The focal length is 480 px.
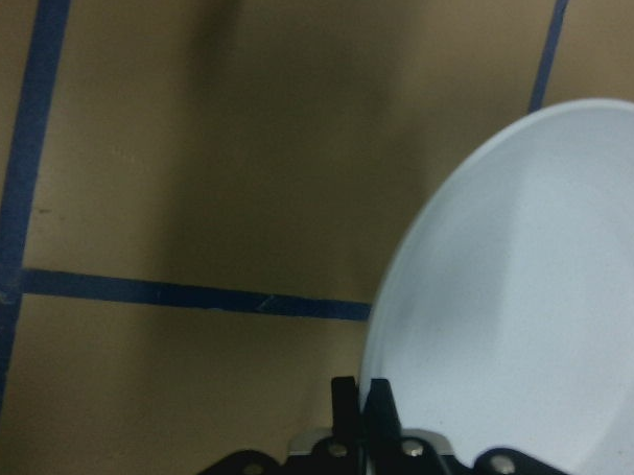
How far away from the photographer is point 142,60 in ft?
0.615

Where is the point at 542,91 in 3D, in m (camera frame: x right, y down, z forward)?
(0.131, -0.085, 0.278)

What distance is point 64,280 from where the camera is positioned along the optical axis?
0.624 feet

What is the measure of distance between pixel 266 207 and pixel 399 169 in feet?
0.239

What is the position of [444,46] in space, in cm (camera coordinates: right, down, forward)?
(6.5, -9.7, 24.5)

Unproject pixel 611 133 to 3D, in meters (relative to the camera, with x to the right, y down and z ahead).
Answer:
(0.116, -0.041, 0.189)

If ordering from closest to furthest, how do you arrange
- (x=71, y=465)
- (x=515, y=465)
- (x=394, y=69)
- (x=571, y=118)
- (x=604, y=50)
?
(x=515, y=465) → (x=571, y=118) → (x=71, y=465) → (x=394, y=69) → (x=604, y=50)

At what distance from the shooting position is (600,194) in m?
0.205

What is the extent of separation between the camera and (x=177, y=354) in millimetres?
215

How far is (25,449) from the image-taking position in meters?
0.195

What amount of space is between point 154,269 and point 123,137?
5.5 cm

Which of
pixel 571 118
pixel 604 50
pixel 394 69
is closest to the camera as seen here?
pixel 571 118

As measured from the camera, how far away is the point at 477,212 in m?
0.189

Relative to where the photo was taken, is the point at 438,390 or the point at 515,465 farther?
the point at 438,390

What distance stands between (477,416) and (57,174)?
198 mm

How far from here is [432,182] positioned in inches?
10.11

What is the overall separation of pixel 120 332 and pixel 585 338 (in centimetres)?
21.0

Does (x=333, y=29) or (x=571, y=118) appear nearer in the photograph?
(x=571, y=118)

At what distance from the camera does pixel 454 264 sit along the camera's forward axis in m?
0.191

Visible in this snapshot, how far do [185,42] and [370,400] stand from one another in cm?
15.2

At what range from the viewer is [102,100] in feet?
0.605

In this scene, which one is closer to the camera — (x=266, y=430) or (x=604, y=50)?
(x=266, y=430)

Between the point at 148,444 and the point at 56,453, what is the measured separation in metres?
0.036
